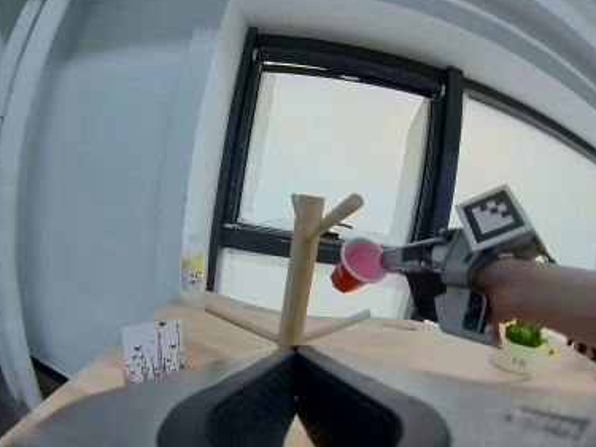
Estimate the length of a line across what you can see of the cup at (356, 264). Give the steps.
Physical span: about 6.9 cm
Endpoints: (352, 239), (360, 287)
Span in pixels = sqrt((360 - 352)^2 + (287 - 239)^2) = 49 px
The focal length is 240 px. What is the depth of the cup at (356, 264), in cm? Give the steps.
Distance from the camera = focal length * physical span / span in pixels = 240 * 6.9 / 49 = 33.8 cm
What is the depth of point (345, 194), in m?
1.009
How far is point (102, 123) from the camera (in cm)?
69.4
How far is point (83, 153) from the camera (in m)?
0.708
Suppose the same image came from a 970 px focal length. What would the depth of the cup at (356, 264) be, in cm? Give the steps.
Distance from the camera = focal length * physical span / span in pixels = 970 * 6.9 / 49 = 136.6 cm
